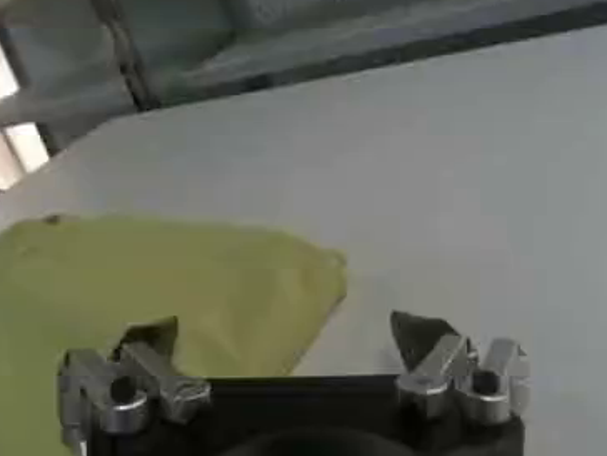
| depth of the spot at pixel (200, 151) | 539 millimetres |
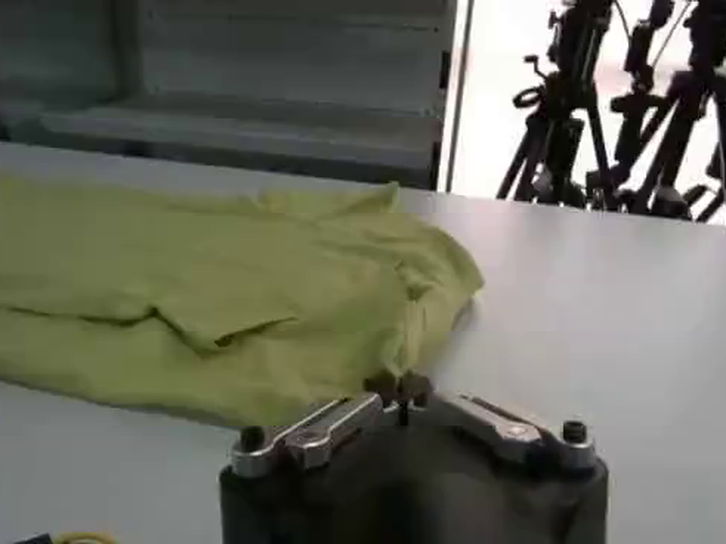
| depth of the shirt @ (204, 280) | 365 millimetres |
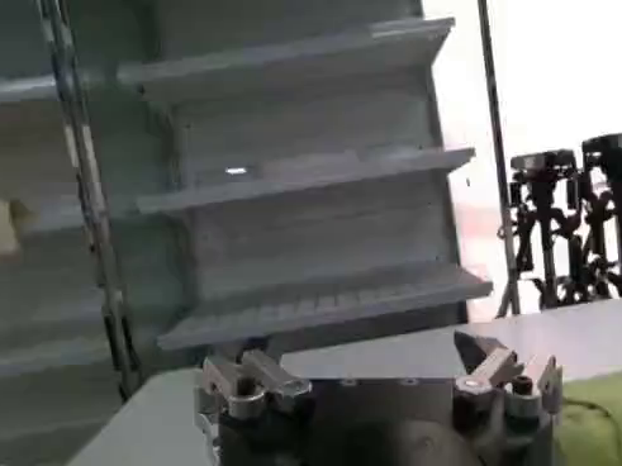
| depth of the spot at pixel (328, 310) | 1129 millimetres |
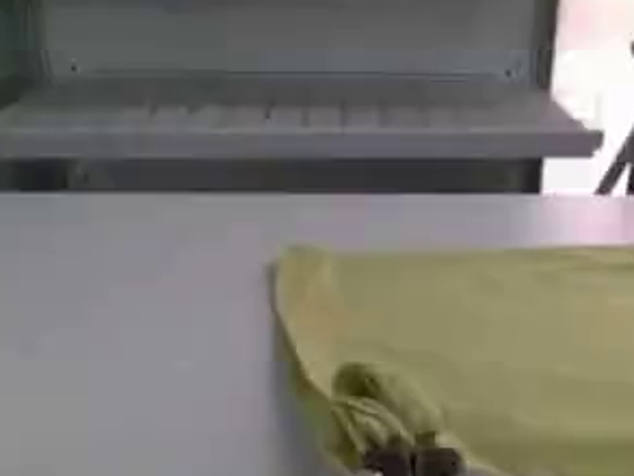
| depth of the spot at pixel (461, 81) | 1299 millimetres |
